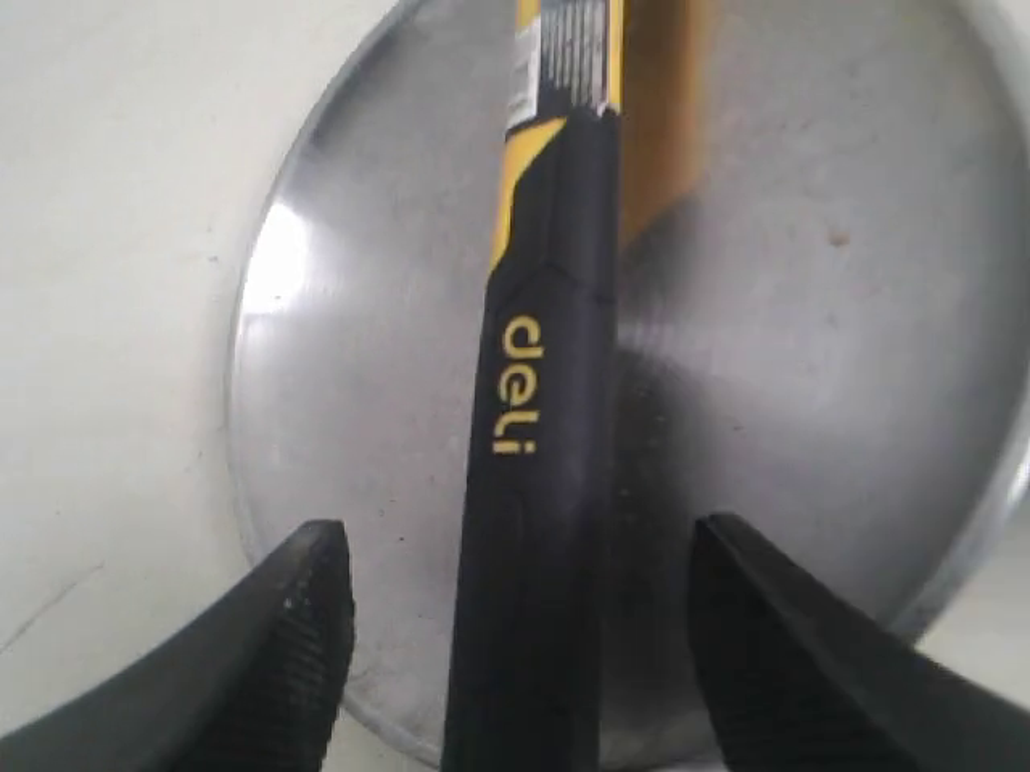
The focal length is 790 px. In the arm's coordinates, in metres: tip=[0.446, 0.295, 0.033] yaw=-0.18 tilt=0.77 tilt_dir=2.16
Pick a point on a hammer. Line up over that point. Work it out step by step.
Hammer: pixel (541, 484)
Spot straight below the gripper: (522, 579)
Gap right in the image ≈ 0.009 m
Gap up in the image ≈ 0.014 m
Image right, in the arm's axes = (cos(yaw), sin(yaw)) = (cos(-0.18), sin(-0.18)) = (0.984, -0.179)
Image up, in the arm's axes = (-sin(yaw), cos(yaw)) = (0.179, 0.984)
Move = gap right × image right + gap up × image up = 0.009 × (0.984, -0.179) + 0.014 × (0.179, 0.984) = (0.011, 0.012) m
Target = tip + move = (0.446, 0.295) + (0.011, 0.012) = (0.457, 0.307) m
Length of the move = √(0.011² + 0.012²) = 0.016 m
Lined up before the move (within 0.02 m)? 0.016 < 0.02, so yes
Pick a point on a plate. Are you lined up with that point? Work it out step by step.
Plate: pixel (771, 324)
Spot straight below the gripper: (522, 579)
Gap right in the image ≈ 0.021 m
Gap up in the image ≈ 0.050 m
Image right, in the arm's axes = (cos(yaw), sin(yaw)) = (cos(-0.18), sin(-0.18)) = (0.984, -0.179)
Image up, in the arm's axes = (-sin(yaw), cos(yaw)) = (0.179, 0.984)
Move = gap right × image right + gap up × image up = 0.021 × (0.984, -0.179) + 0.050 × (0.179, 0.984) = (0.030, 0.045) m
Target = tip + move = (0.446, 0.295) + (0.030, 0.045) = (0.476, 0.340) m
Length of the move = √(0.030² + 0.045²) = 0.054 m
Lined up (within 0.02 m)? 0.054 ≥ 0.02, so no
